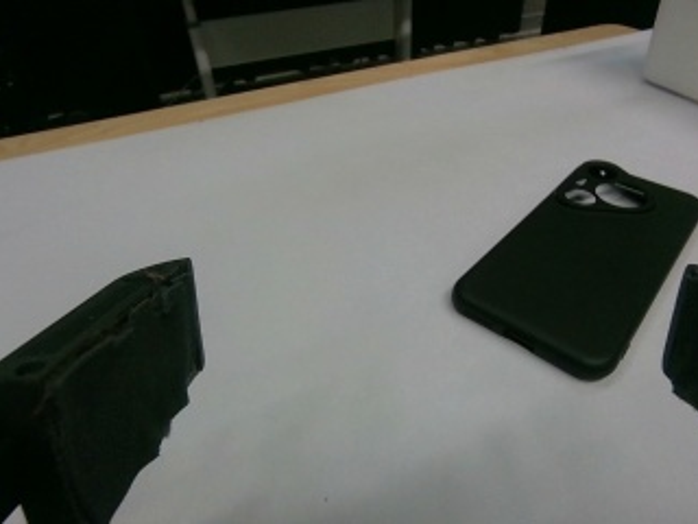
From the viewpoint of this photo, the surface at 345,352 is 0.20m away.
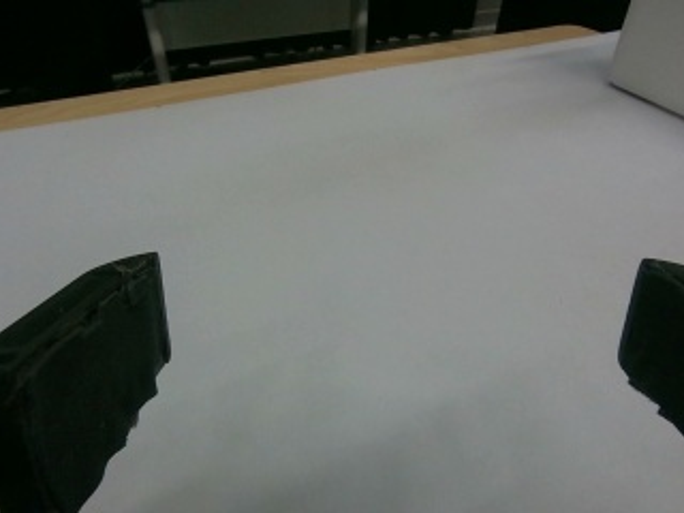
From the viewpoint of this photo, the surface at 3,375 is 0.05m away.
